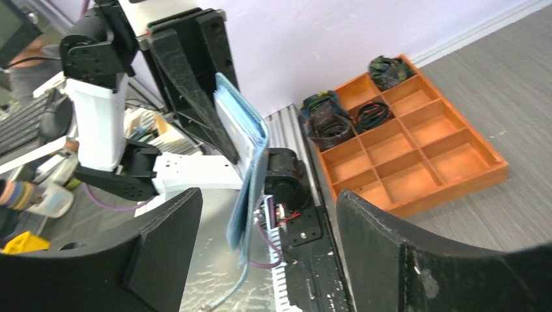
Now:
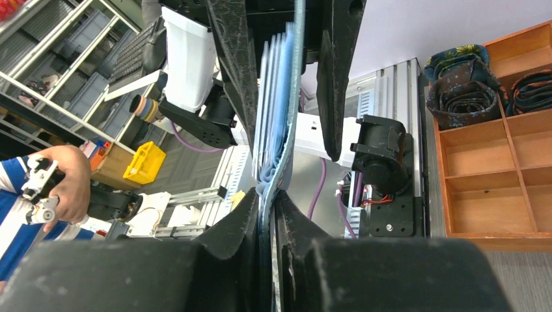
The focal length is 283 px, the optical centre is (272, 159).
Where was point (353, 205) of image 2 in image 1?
[271, 227]
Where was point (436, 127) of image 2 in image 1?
[318, 150]
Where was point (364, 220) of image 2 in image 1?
[283, 236]
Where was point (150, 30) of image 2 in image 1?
[44, 100]
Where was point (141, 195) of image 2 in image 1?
hidden
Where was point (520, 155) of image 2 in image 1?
[372, 159]
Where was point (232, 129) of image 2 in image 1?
[153, 180]
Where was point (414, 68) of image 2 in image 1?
[293, 111]
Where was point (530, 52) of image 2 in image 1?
[361, 92]
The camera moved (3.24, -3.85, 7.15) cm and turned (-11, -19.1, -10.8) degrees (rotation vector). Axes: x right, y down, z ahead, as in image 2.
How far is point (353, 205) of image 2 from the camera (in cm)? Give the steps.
In image 1: (271, 227)
Lens distortion: small
Corrected for the turn = (271, 227) rotated by (11, 19.1, 10.8) degrees = (359, 181)
Disparity in y = 181 − 205 = -24 px
Pixels from centre = 181 − 159 = 22 px
Depth = (focal length × move down − pixels from centre × move ahead) / disparity = (283 × (-3.85) − 22 × 7.15) / (-24) = (-1089.55 − 157.3) / (-24) = -1246.85 / (-24) = 52.0 cm
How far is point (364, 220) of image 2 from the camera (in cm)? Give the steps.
In image 1: (283, 236)
Lens distortion: small
Corrected for the turn = (283, 236) rotated by (11, 19.1, 10.8) degrees = (370, 193)
Disparity in y = 193 − 220 = -27 px
Pixels from centre = 193 − 159 = 34 px
Depth = (focal length × move down − pixels from centre × move ahead) / disparity = (283 × (-3.85) − 34 × 7.15) / (-27) = (-1089.55 − 243.1) / (-27) = -1332.65 / (-27) = 49.4 cm
